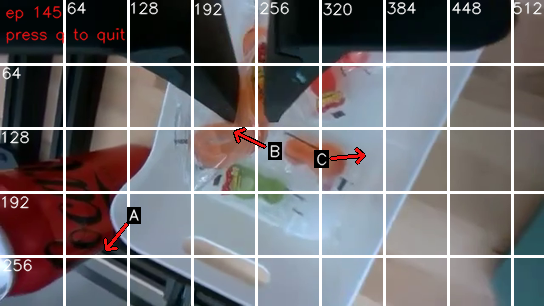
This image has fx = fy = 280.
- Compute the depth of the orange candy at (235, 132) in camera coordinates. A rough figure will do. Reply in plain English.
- The orange candy at (235, 132) sits about 11 cm away.
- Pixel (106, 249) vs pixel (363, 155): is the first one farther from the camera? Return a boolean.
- true
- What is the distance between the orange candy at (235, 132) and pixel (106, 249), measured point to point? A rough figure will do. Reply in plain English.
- That's roughly 21 cm.
